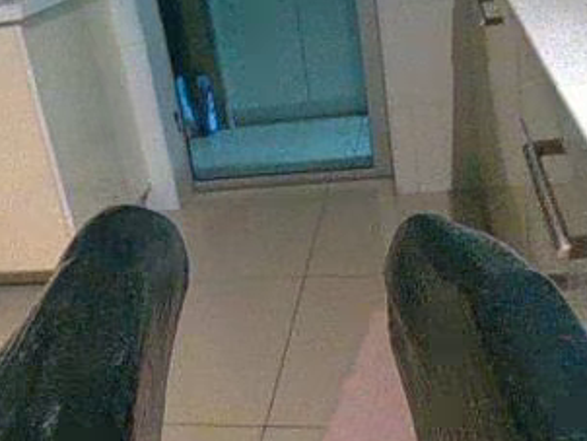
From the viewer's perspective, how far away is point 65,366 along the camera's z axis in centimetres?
6.6

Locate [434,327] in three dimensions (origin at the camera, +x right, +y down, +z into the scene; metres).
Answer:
(0.015, 0.011, 0.087)

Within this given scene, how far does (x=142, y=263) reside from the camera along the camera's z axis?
0.083m

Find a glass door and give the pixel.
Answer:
(263,4)

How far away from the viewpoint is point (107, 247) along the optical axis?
3.33 inches

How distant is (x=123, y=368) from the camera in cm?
6.6

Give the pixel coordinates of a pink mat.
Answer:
(370,422)

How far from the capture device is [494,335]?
0.073 metres

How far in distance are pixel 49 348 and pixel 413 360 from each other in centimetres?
4.8

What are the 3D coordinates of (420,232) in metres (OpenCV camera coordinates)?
(0.015, 0.001, 0.099)

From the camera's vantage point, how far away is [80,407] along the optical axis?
6.2 cm

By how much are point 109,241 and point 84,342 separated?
2.0 centimetres

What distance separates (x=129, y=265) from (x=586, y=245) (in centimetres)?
45.5

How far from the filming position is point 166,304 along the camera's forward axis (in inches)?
3.44

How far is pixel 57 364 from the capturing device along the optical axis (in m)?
0.066
